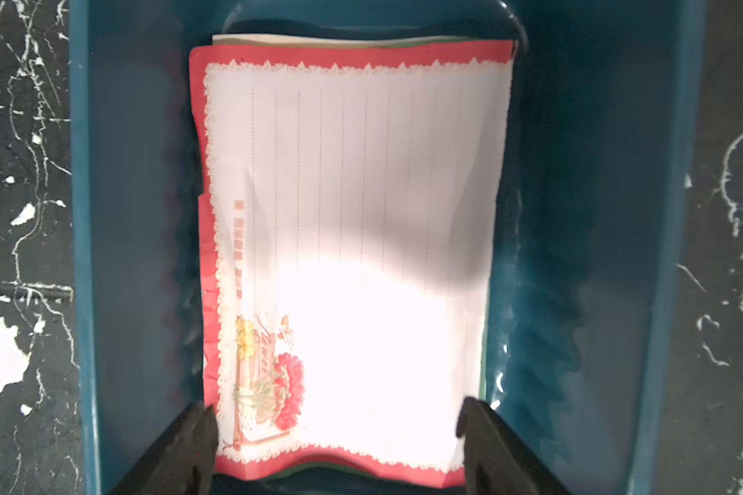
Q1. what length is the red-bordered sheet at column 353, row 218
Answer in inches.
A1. close to 6.5 in

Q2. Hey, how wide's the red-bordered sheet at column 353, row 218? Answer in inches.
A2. 4.6 in or so.

